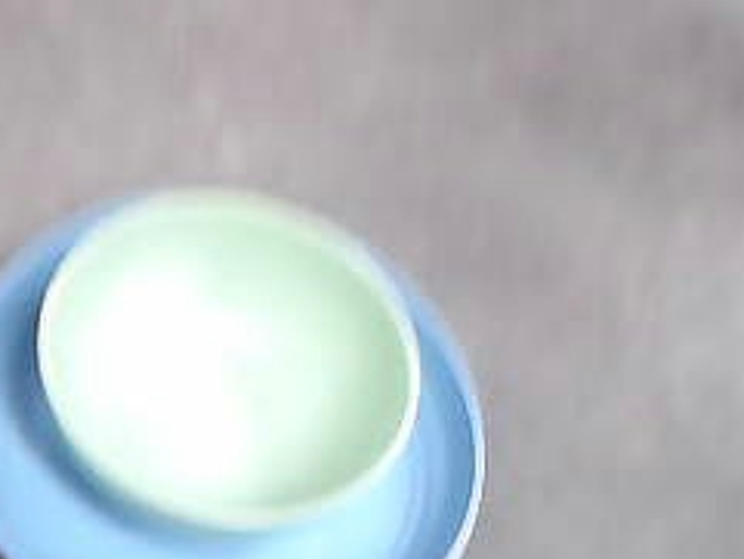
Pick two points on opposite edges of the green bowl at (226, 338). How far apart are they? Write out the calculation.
Real size ~ 14.1 cm
Edges: (38, 359), (418, 359)
Apparent size = 418 - 38 = 380 px
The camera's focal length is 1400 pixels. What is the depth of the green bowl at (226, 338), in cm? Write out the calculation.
Distance = focal length * real size / apparent size = 1400 * 14.1 / 380 = 51.9 cm
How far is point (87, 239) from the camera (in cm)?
51.7
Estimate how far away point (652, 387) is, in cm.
59.9
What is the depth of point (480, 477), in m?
0.53
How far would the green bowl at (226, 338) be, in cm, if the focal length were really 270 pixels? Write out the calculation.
Distance = focal length * real size / apparent size = 270 * 14.1 / 380 = 10.0 cm
